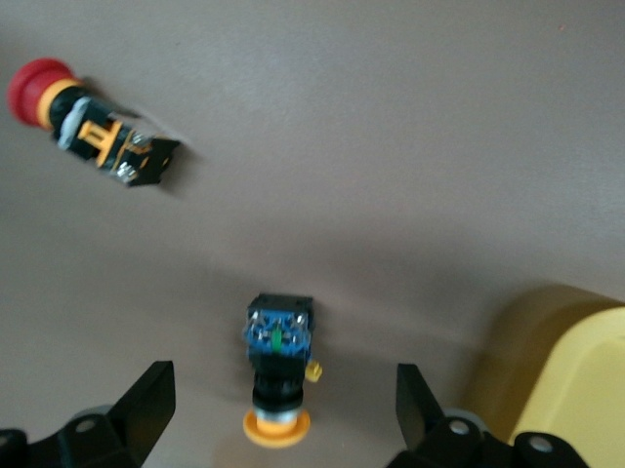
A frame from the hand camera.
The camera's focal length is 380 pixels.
**Can you tell me how I should move the hand, sideways, vertically and forward or back, to get to the yellow button near (278, 375) in centimeters? Round it. Spell it out.**
One centimetre to the left, two centimetres down and three centimetres forward.

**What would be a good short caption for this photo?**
Two push-button switches and a yellow container on a grey surface.

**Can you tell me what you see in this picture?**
Two push-button switches, one with a red cap and one with a yellow-orange cap, lie on a grey surface, with part of a yellow container at the right and two black gripper fingers at the bottom edge.

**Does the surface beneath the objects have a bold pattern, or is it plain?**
It is plain, with no bold pattern.

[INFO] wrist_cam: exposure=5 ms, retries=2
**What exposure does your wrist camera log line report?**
The log line reports an exposure of 5 ms.

